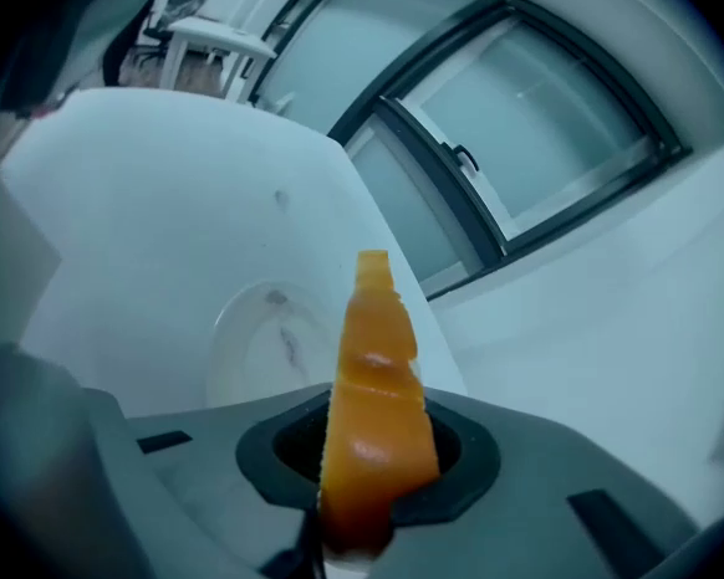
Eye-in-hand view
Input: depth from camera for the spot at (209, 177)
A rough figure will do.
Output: Approximately 0.16 m
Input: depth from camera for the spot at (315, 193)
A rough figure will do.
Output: Approximately 0.27 m
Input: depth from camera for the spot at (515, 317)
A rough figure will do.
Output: Approximately 0.30 m
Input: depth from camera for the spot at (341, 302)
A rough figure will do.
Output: Approximately 0.21 m
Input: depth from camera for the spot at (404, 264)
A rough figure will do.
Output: Approximately 0.36 m
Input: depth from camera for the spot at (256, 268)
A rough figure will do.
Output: Approximately 0.16 m
